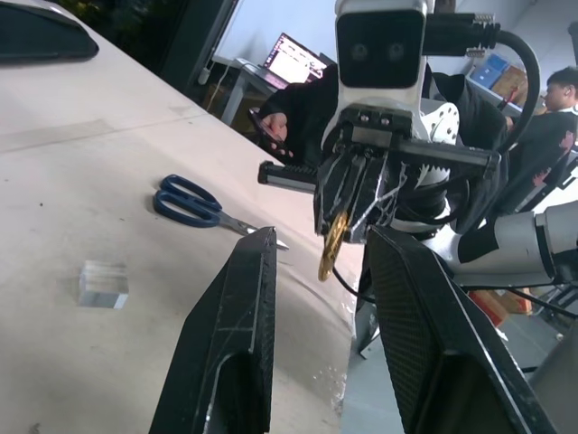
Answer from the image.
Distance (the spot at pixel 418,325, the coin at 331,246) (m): 0.052
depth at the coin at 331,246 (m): 0.113
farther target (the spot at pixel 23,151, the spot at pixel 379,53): spot at pixel 23,151
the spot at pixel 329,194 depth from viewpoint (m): 0.132
